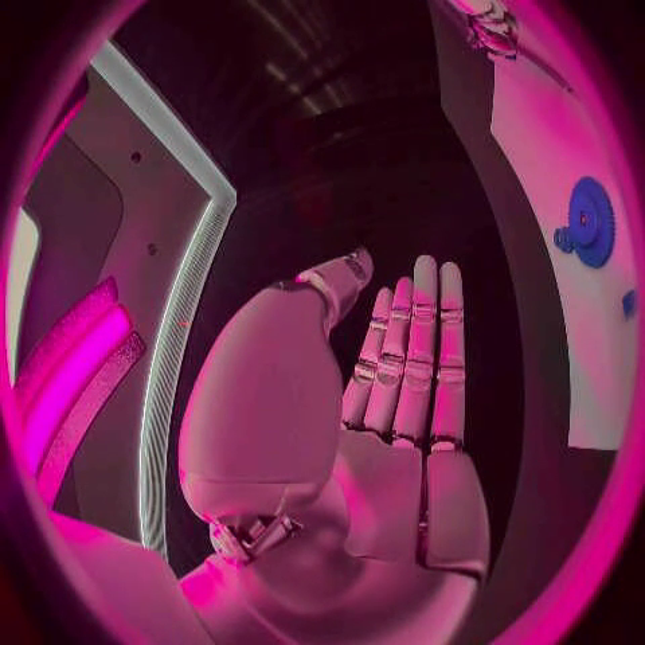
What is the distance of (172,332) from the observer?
3.574ft

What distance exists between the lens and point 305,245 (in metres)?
0.906

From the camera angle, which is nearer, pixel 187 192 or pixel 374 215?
pixel 374 215

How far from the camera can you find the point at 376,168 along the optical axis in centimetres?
86.6

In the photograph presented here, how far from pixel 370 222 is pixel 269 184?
96.7cm

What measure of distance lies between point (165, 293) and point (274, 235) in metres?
0.928

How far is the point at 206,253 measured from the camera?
1.301 meters

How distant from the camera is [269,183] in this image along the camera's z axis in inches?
50.35

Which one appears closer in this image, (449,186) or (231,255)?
(449,186)

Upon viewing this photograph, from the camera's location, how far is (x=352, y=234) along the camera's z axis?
0.803 meters

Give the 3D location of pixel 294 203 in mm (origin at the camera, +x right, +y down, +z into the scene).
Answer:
(-186, -600, 1047)

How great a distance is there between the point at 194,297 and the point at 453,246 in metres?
1.682

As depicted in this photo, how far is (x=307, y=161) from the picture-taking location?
45.34 inches

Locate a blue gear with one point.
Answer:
(587, 222)

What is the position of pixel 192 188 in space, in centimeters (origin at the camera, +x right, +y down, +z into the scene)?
(-109.5, -89.1, 111.9)

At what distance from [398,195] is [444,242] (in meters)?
0.304

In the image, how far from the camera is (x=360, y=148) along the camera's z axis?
0.973m
